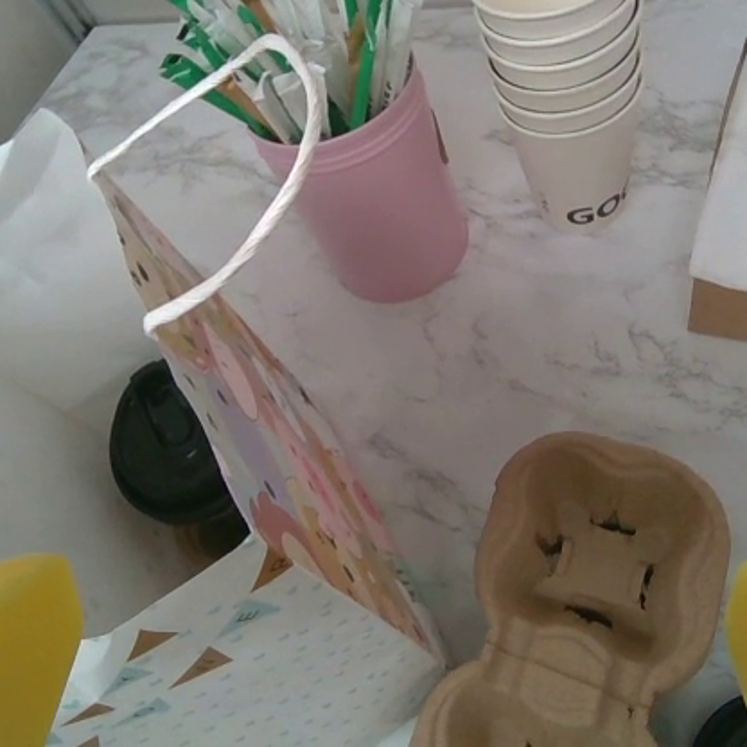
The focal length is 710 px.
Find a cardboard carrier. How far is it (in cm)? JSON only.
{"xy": [595, 579], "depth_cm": 34.7}
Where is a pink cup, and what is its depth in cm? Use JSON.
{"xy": [363, 200], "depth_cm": 42.9}
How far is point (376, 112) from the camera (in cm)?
39.4
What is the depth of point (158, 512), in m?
0.344
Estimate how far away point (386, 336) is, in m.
0.502
